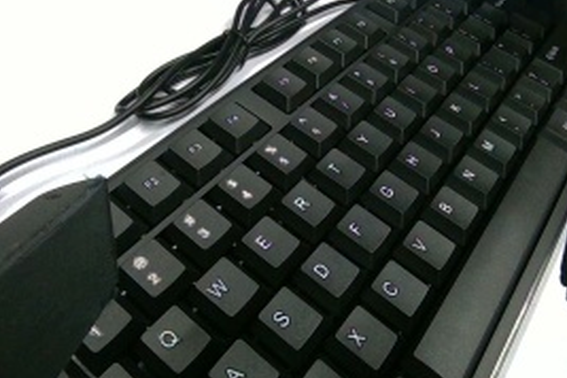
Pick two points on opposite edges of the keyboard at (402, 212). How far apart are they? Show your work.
True size ≈ 13.2 cm
Edges: (189, 119), (539, 272)
Size in the image = sqrt((539 - 189)^2 + (272 - 119)^2) = 382 px
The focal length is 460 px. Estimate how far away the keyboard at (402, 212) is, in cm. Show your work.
Distance = focal length * true size / size in the image = 460 * 13.2 / 382 = 15.9 cm
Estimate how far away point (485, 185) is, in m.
0.17
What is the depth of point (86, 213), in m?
0.07
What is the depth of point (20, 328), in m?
0.06
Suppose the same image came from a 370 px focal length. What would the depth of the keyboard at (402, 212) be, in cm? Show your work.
Distance = focal length * true size / size in the image = 370 * 13.2 / 382 = 12.8 cm
